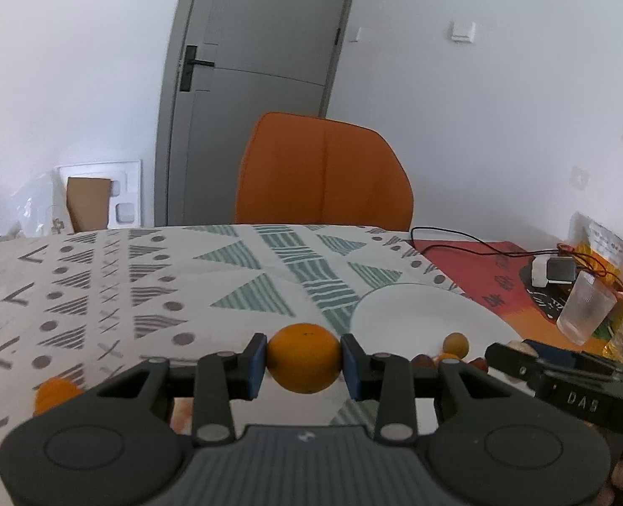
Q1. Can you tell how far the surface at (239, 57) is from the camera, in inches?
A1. 51.5 inches, roughly.

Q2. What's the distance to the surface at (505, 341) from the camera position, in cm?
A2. Looks like 28.2 centimeters.

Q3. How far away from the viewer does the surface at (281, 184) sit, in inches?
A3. 26.6 inches.

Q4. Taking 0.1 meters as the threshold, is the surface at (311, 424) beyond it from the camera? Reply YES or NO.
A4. YES

